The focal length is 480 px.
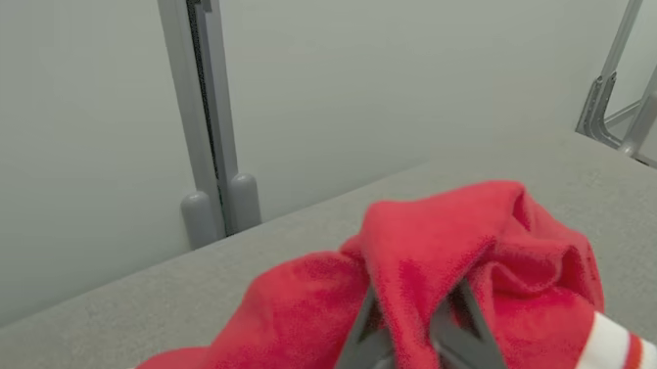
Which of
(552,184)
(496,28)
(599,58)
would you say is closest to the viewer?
(552,184)

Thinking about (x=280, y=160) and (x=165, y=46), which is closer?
(x=165, y=46)

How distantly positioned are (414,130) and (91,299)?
0.640 meters

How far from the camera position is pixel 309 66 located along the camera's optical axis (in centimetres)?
71.1

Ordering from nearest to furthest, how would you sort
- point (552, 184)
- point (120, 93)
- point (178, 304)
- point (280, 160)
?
point (178, 304)
point (552, 184)
point (120, 93)
point (280, 160)

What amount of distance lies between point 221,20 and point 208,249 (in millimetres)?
299

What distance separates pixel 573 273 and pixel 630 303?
12.71 inches

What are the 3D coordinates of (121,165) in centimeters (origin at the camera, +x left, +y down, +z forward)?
(23.7, -2.0, 62.3)

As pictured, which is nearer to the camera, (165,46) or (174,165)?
(165,46)

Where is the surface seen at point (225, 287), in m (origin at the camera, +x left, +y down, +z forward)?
(0.079, 0.081, 0.393)

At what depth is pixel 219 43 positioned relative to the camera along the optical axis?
2.061 ft

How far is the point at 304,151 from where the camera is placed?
78.2 cm

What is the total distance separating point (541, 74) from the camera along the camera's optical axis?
1.062 metres

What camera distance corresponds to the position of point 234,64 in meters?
0.651

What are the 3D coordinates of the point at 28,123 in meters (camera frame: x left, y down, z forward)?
(0.294, -0.058, 0.547)

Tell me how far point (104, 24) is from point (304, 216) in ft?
0.912

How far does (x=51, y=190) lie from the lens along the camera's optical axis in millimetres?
589

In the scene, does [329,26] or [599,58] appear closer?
[329,26]

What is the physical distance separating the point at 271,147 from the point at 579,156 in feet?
1.427

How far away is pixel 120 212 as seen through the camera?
64.8 cm

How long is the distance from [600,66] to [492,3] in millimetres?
559

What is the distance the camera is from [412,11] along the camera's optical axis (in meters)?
0.766

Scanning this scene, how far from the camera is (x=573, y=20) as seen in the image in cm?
103.0
